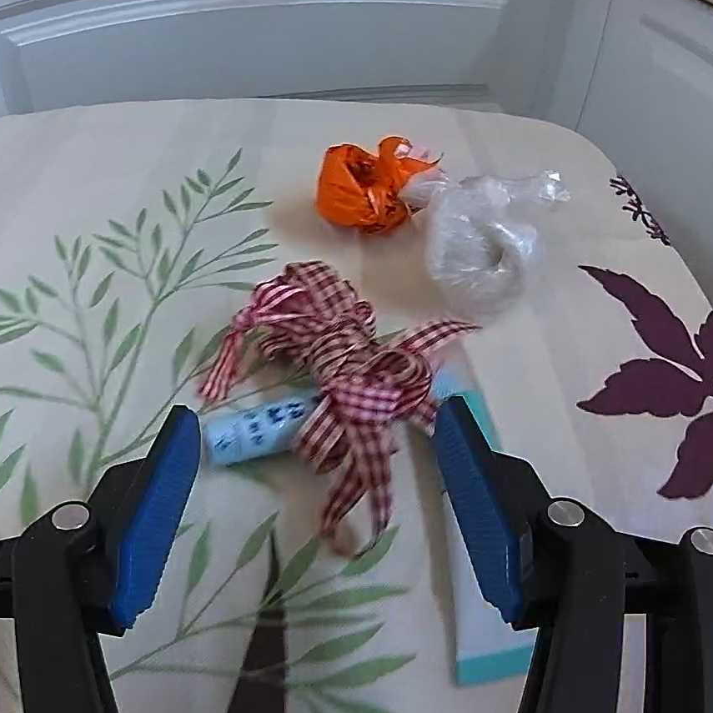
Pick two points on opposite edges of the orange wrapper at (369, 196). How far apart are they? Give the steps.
Physical size ≈ 4.0 cm
Edges: (361, 229), (385, 138)
Size in the image = sqrt((385 - 361)^2 + (229 - 138)^2) = 94 px
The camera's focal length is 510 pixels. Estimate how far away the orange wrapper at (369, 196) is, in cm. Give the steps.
Depth = focal length * physical size / size in the image = 510 * 4.0 / 94 = 21.7 cm
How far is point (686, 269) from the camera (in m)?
0.220
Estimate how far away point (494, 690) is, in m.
0.098
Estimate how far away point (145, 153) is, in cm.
27.7
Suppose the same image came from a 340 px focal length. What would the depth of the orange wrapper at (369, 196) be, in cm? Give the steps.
Depth = focal length * physical size / size in the image = 340 * 4.0 / 94 = 14.5 cm
